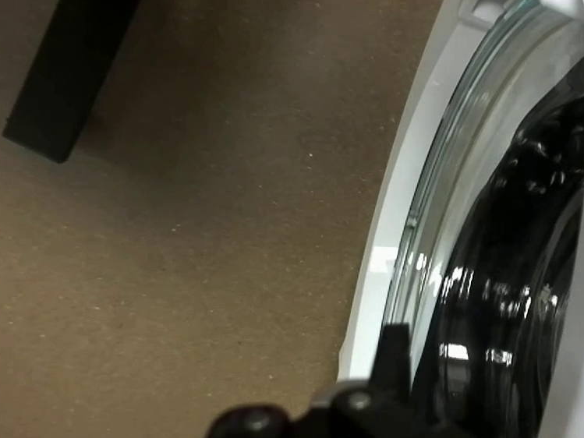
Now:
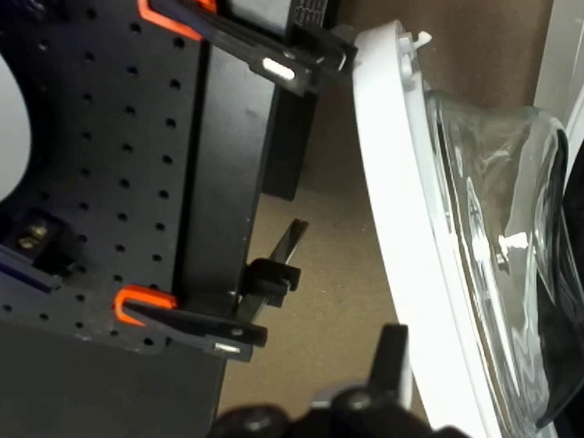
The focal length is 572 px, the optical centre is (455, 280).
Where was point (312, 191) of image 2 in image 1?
[104, 160]
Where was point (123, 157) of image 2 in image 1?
out of view
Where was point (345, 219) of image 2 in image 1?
[150, 210]
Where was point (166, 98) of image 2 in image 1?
out of view
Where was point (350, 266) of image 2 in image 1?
[145, 278]
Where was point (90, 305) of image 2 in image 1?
out of view
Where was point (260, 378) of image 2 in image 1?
out of view
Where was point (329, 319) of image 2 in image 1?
[98, 349]
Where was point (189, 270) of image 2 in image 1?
out of view
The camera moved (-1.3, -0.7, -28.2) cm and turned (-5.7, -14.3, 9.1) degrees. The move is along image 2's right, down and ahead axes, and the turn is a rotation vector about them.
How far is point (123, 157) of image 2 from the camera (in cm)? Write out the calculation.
Same point in image 1: out of view, so can't triangulate
Depth by eye ~ 37.7 cm
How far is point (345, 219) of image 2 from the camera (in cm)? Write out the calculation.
Same point in image 1: (150, 210)
Lens distortion: small
Corrected for the turn = (150, 210) rotated by (5.7, 14.3, -9.1) degrees = (301, 195)
Parallax in x = 301 - 345 = -44 px
Pixels from centre = 301 - 455 = -154 px
Depth = (focal length * move right - pixels from centre * move ahead) / parallax = (572 * (-1.3) - (-154) * (-28.2)) / (-44) = (-743.6 - 4342.8) / (-44) = -5086.4 / (-44) = 115.6 cm
